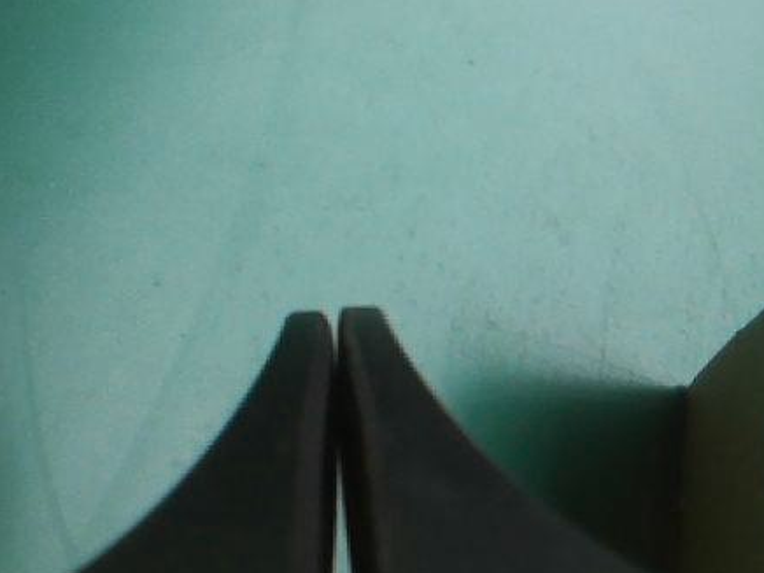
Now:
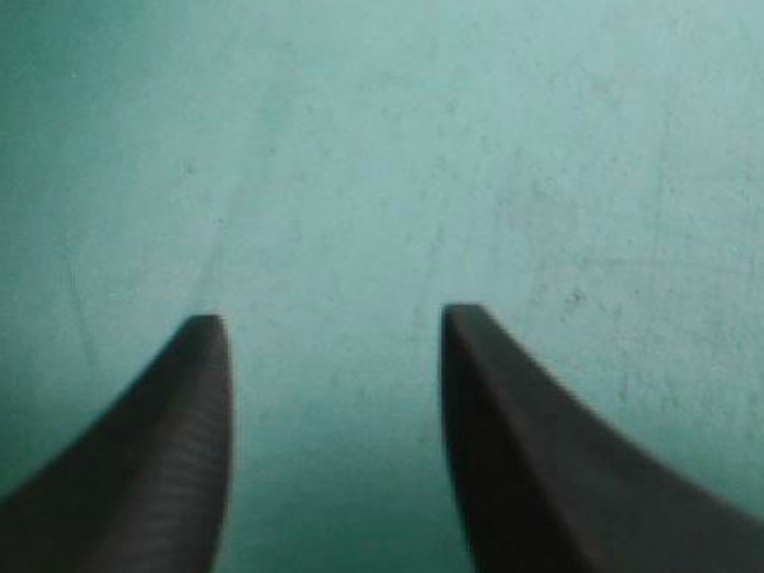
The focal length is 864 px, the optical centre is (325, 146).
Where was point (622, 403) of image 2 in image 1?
hidden
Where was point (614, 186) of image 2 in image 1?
[562, 319]
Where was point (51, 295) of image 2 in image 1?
[9, 406]
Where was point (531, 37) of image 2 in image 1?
[490, 170]
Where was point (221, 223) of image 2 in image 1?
[183, 339]
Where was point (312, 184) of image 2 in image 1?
[274, 304]
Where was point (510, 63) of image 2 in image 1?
[469, 194]
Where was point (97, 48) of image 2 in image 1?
[76, 160]
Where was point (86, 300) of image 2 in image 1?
[43, 412]
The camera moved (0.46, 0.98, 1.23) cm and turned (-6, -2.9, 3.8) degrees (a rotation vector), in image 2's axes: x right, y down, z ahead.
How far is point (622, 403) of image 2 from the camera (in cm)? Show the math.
In image 1: hidden, so can't triangulate
Depth ≈ 30.1 cm
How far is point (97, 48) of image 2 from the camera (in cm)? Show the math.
In image 1: (76, 160)
Lens distortion: small
Corrected for the turn = (76, 160) rotated by (6, 2.9, -3.8) degrees = (121, 85)
Parallax in y = 85 - 48 = 37 px
Pixels from centre = 85 - 146 = -61 px
Depth = (focal length · move down - pixels from centre · move ahead) / parallax = (864 · 0.98 - (-61) · 1.23) / 37 = (846.72 - (-75.03)) / 37 = 921.75 / 37 = 24.9 cm
